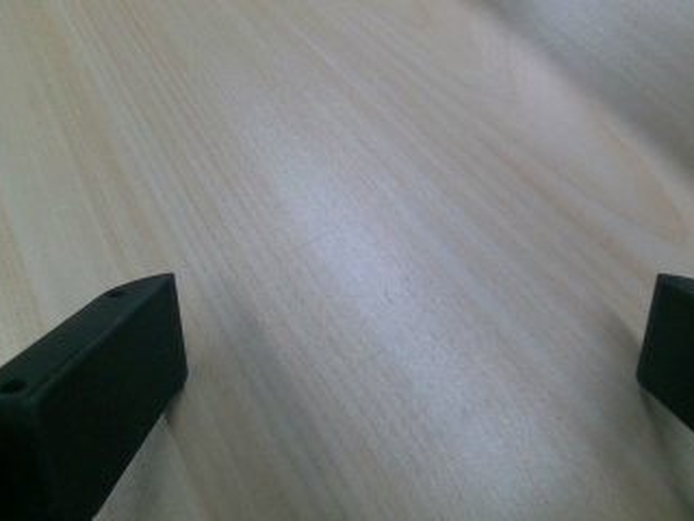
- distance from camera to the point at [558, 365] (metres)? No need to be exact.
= 0.12
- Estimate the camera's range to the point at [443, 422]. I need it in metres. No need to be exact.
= 0.12
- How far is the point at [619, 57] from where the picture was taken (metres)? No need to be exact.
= 0.18
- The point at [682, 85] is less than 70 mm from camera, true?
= No.
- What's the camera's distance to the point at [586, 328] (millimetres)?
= 125
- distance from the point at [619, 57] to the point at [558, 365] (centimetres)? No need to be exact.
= 13
